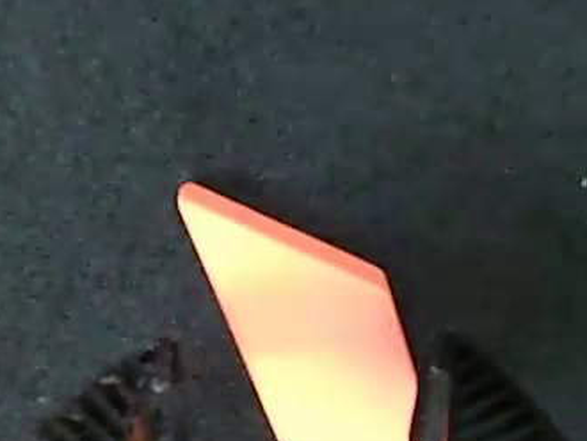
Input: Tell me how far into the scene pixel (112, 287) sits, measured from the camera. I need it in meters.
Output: 0.134 metres or so.
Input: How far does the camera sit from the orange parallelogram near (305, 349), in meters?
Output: I'd estimate 0.136 metres.
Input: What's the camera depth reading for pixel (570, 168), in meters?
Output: It's about 0.128 metres away.
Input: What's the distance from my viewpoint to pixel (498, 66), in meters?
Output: It's about 0.121 metres away.
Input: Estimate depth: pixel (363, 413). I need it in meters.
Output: That's 0.143 metres.
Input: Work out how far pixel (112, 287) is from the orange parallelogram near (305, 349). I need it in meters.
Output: Approximately 0.034 metres.
